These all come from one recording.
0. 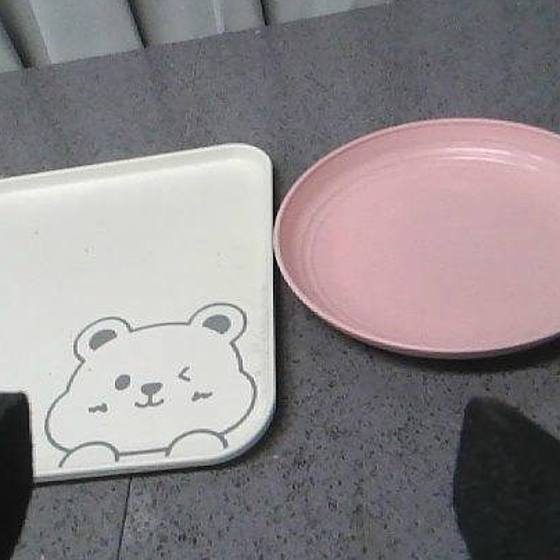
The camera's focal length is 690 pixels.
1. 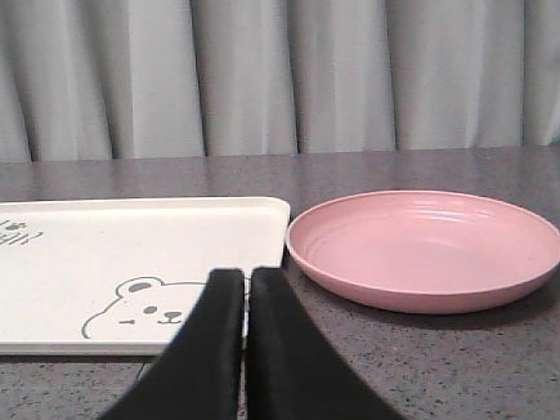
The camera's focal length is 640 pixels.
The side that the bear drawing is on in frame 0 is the left.
